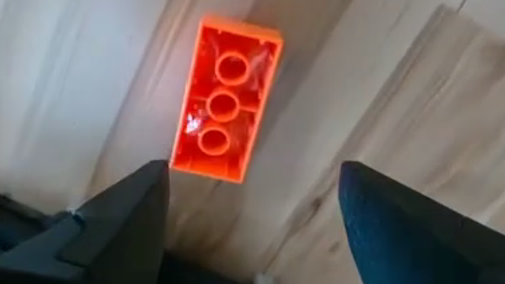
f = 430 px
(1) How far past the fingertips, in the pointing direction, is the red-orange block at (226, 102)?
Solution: 0.070m
